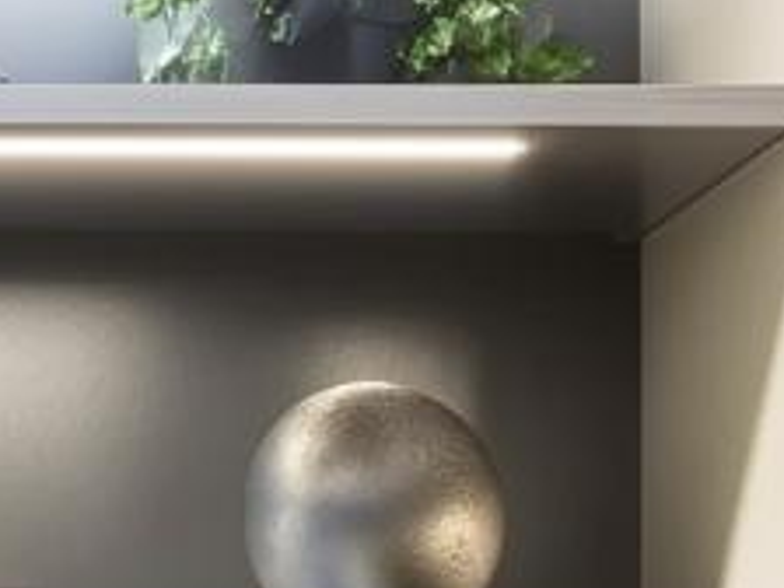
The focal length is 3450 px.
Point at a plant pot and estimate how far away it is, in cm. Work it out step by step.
Pixel: (313, 22)
Edges: (141, 33), (414, 15)
Apparent span = √((414 - 141)² + (33 - 15)²) = 274 px
Physical span ≈ 14.7 cm
Distance = focal length × physical span / apparent span = 3450 × 14.7 / 274 = 185.1 cm
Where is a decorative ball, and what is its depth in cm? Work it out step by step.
Pixel: (372, 512)
Edges: (253, 460), (495, 565)
Apparent span = √((495 - 253)² + (565 - 460)²) = 264 px
Physical span ≈ 14.2 cm
Distance = focal length × physical span / apparent span = 3450 × 14.2 / 264 = 185.6 cm
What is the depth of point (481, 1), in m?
1.869
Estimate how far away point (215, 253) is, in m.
2.098
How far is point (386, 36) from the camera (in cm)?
185.9
